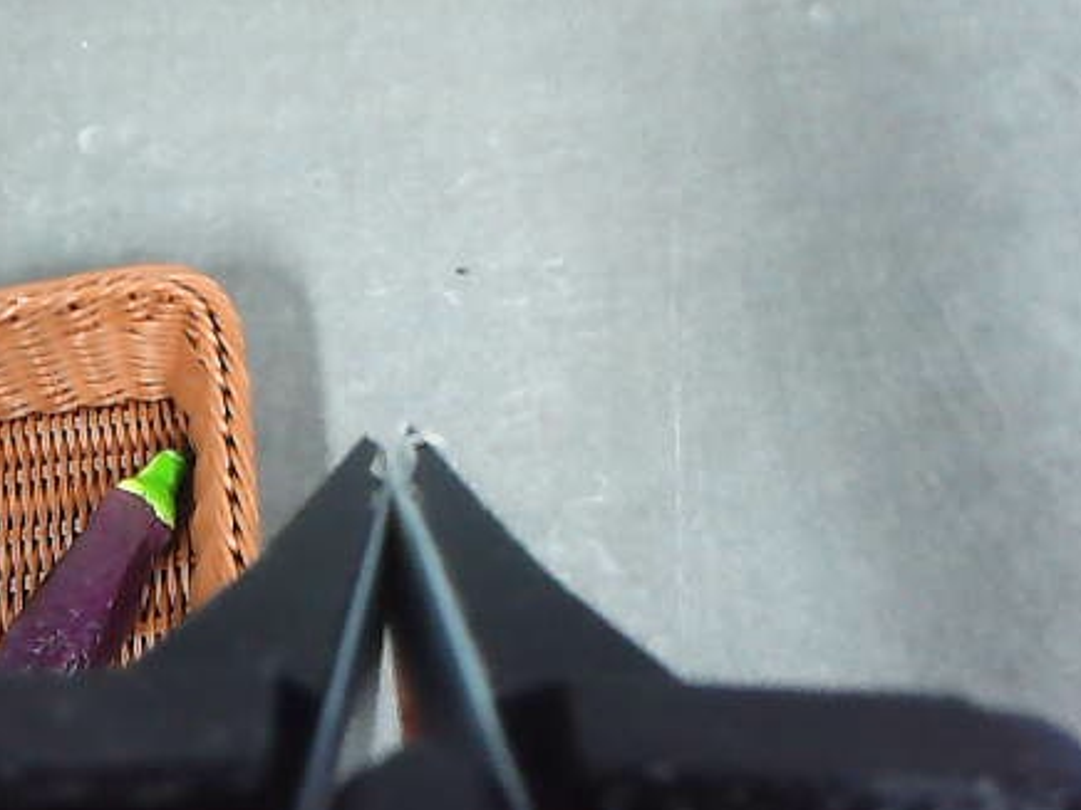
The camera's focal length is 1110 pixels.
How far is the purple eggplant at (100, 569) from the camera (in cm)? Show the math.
True size ≈ 3.1 cm
Edge pixels: (70, 547), (141, 598)
Size in pixels = sqrt((141 - 70)^2 + (598 - 547)^2) = 87 px
Distance from the camera = focal length * true size / size in pixels = 1110 * 3.1 / 87 = 39.6 cm
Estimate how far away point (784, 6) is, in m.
0.547
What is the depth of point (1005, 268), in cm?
47.9
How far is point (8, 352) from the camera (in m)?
0.427
